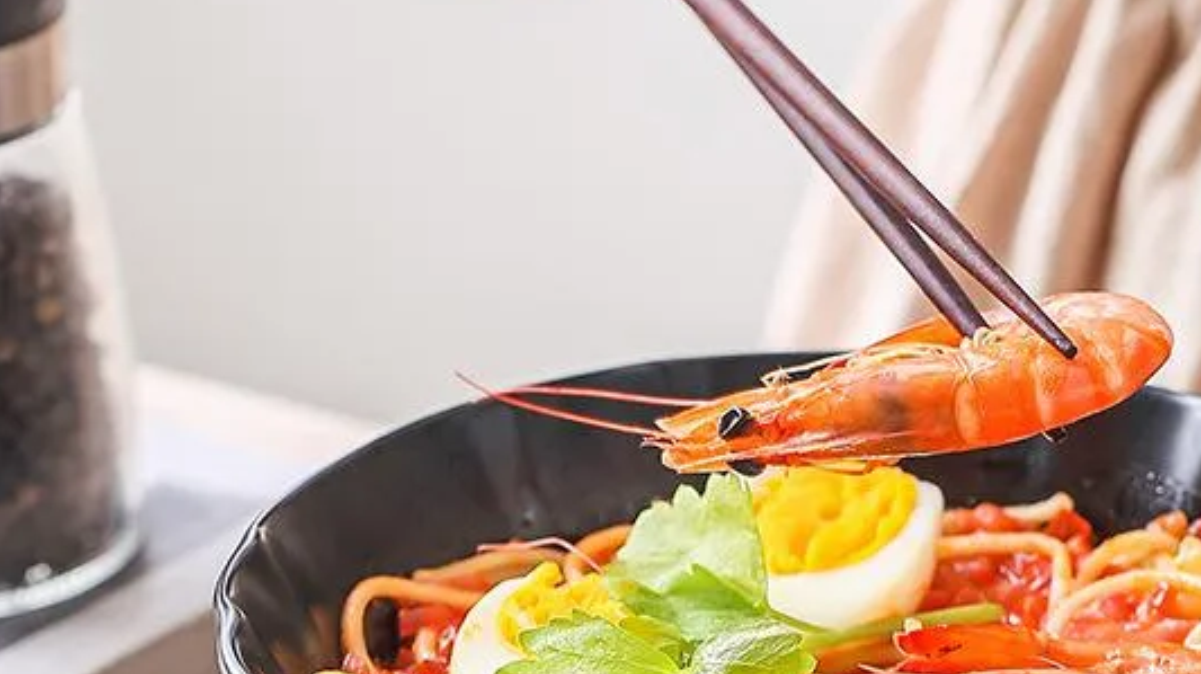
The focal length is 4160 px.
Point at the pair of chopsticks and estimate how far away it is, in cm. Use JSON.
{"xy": [787, 77], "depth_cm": 65.4}
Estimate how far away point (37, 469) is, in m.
0.800
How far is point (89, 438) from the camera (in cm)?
81.0
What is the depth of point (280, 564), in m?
0.677
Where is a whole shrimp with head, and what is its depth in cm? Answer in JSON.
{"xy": [911, 388], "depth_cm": 64.7}
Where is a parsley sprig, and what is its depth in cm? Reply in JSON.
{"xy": [665, 659], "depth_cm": 63.6}
